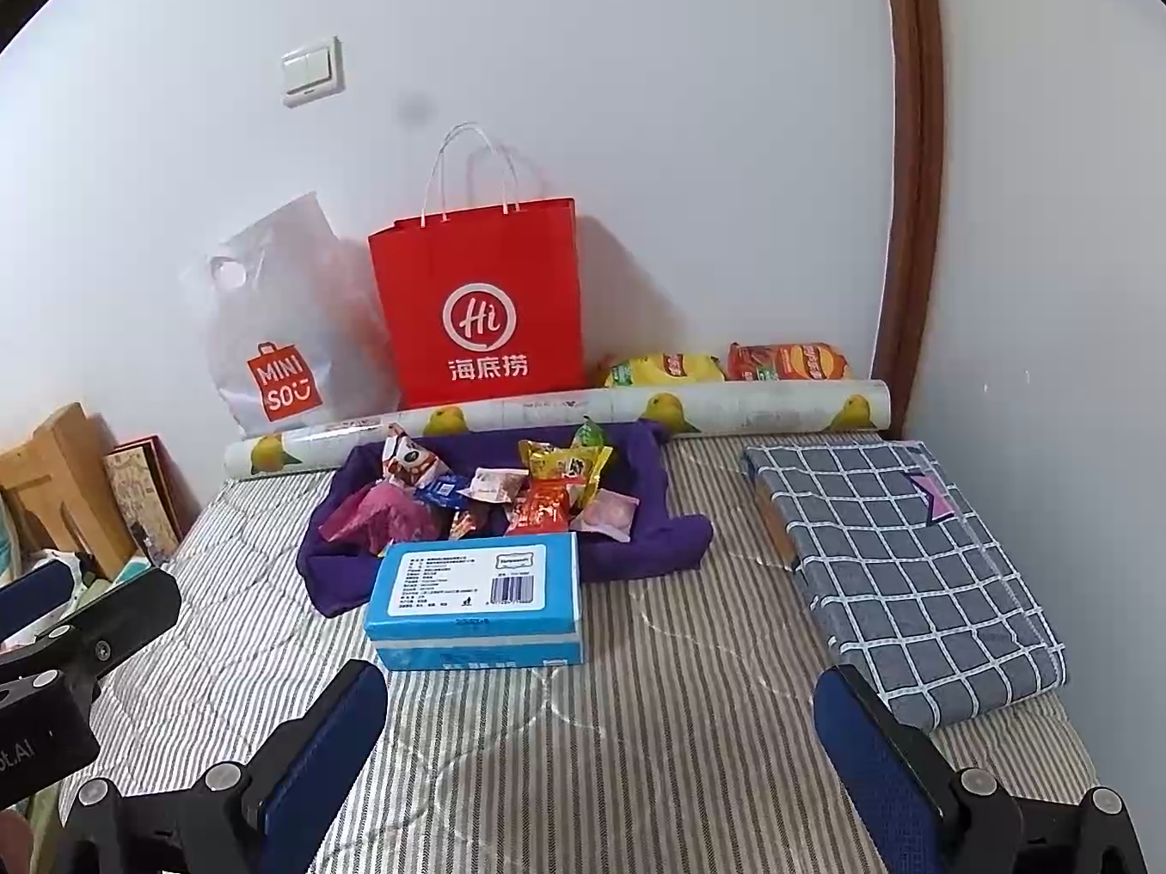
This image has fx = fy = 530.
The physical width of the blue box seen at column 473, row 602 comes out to 9.8 cm.
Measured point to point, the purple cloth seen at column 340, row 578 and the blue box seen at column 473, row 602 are 15.4 cm apart.
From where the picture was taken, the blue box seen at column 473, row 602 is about 35.7 cm away.
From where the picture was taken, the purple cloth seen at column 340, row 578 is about 42.2 cm away.
